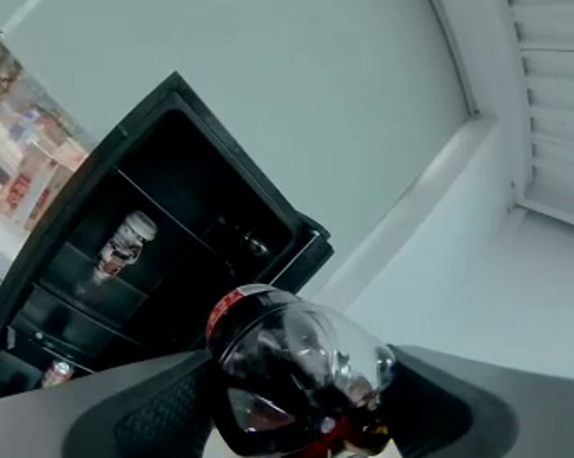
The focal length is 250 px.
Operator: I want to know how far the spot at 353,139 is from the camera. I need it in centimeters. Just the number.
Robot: 113.2
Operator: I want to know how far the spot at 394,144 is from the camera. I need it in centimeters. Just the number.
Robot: 125.0
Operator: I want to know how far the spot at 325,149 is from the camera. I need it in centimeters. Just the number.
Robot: 108.9
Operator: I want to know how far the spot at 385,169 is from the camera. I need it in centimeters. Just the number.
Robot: 128.5
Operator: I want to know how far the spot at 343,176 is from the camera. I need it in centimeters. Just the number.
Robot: 118.3
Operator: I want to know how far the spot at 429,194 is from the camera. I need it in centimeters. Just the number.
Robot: 133.2
